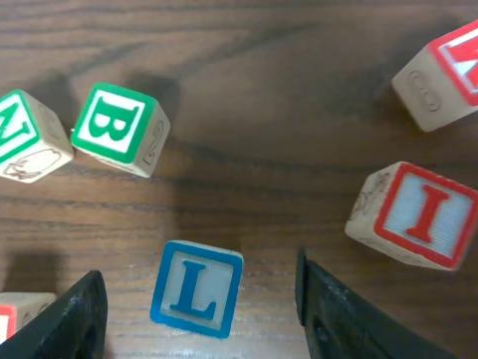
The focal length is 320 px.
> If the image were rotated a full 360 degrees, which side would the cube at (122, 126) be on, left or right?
left
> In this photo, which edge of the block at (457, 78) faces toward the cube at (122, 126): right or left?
left
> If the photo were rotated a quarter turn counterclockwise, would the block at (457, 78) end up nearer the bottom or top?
top
